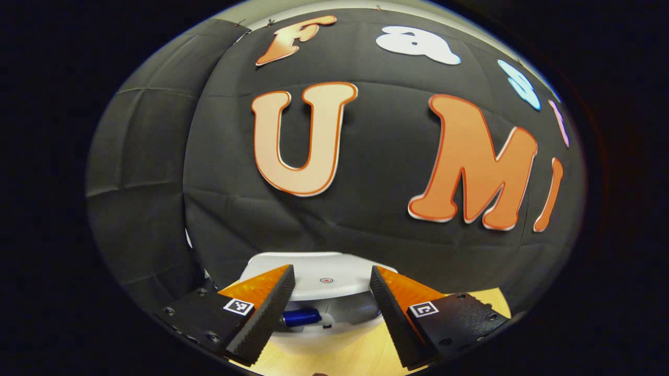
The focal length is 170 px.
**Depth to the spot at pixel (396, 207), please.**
12.4 inches

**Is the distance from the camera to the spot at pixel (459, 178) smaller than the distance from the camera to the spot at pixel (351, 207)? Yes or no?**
yes

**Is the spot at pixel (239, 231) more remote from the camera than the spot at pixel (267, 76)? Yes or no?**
yes

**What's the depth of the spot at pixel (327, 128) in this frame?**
12.4 inches

